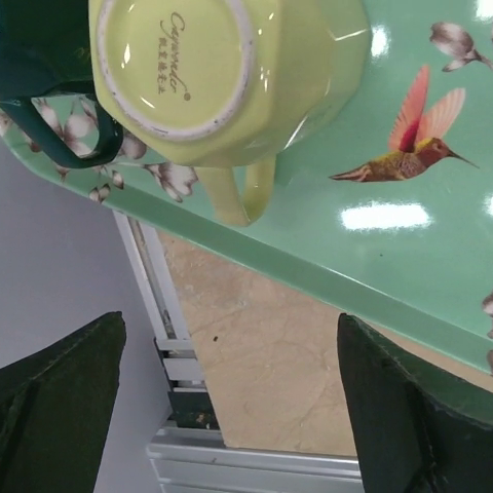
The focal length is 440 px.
Side of the dark green mug @ <3, 48> the gripper is on (as seen in the image): right
Which way the dark green mug @ <3, 48> moves to reach the yellow mug @ <227, 76>, left or right in the image: right.
